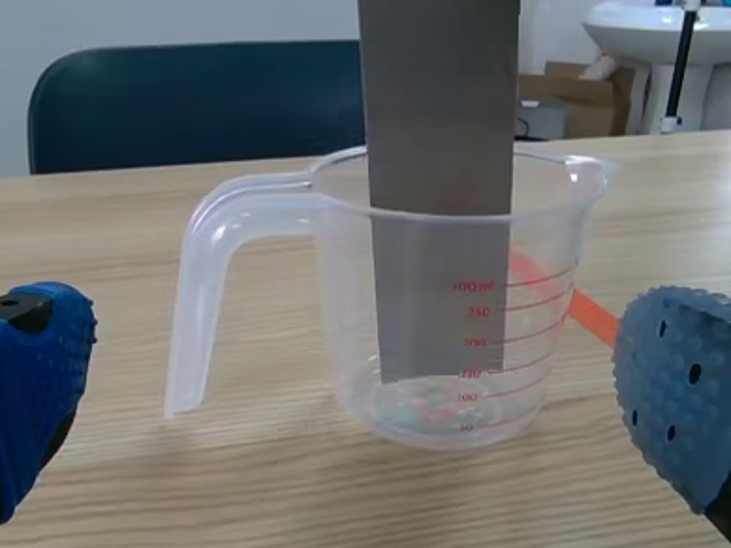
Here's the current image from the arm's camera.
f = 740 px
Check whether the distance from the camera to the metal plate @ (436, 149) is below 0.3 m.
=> yep
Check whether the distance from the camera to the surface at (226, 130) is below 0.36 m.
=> nope
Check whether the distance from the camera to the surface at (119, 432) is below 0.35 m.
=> yep
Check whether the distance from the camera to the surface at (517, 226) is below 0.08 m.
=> nope
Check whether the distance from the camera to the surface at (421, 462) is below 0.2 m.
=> nope
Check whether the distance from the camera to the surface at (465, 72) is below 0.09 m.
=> nope
